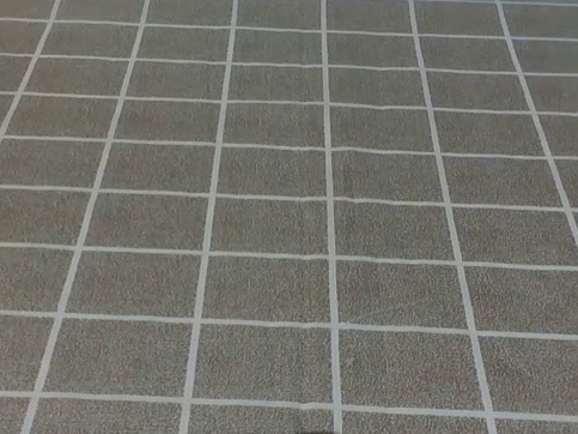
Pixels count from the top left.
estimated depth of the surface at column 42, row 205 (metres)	0.440
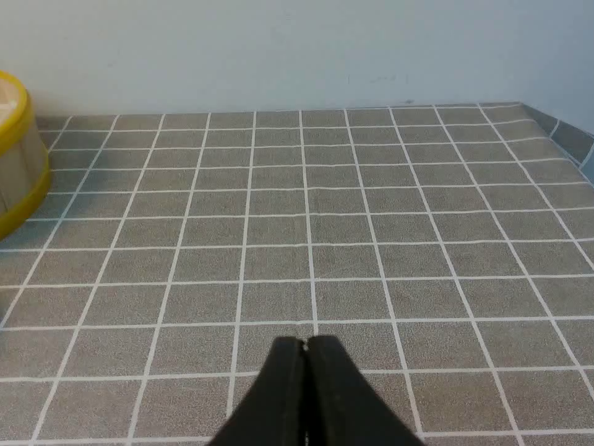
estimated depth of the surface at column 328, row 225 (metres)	0.442
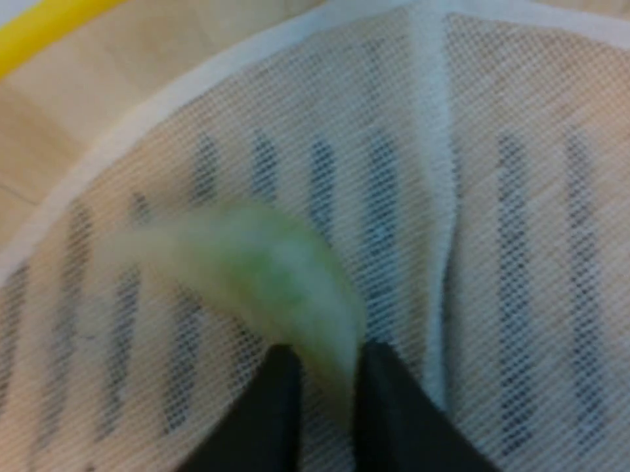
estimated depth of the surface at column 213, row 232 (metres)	0.120
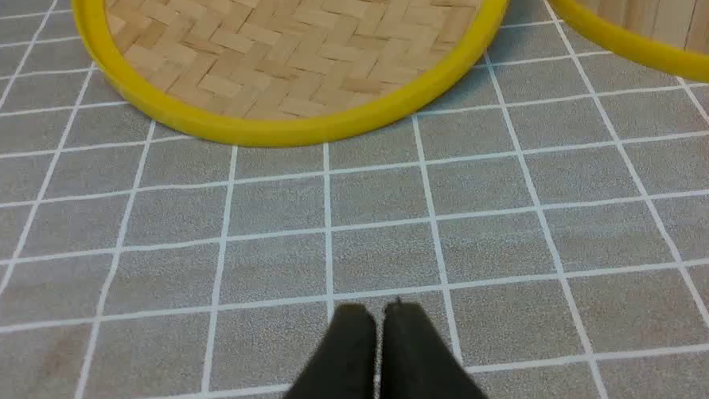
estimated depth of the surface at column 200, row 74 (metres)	0.402
